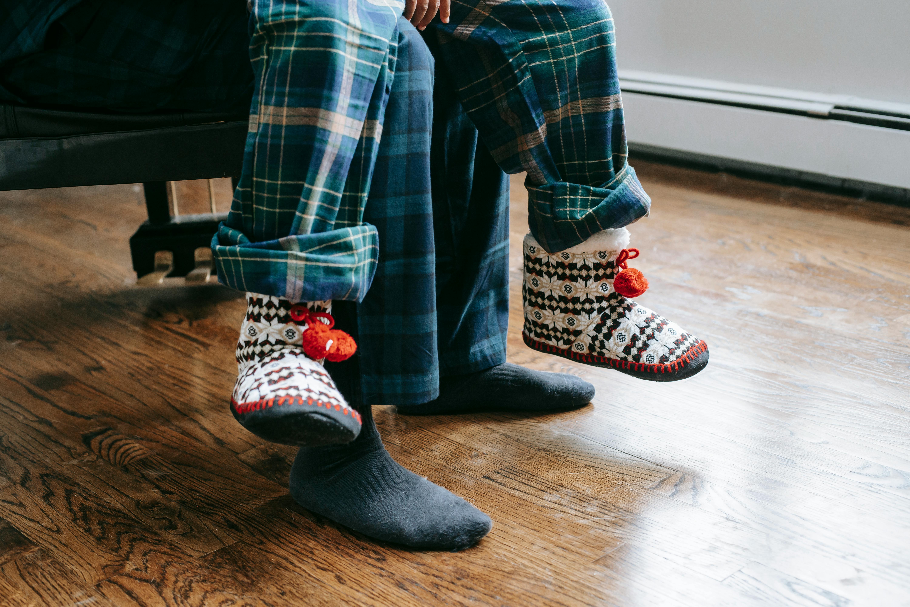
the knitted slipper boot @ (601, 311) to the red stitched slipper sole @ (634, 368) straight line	0.07 meters
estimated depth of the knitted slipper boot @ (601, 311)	1.32 meters
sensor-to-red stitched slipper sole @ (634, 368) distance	1.31 meters
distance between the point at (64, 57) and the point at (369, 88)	0.37 meters
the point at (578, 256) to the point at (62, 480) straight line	0.59 meters
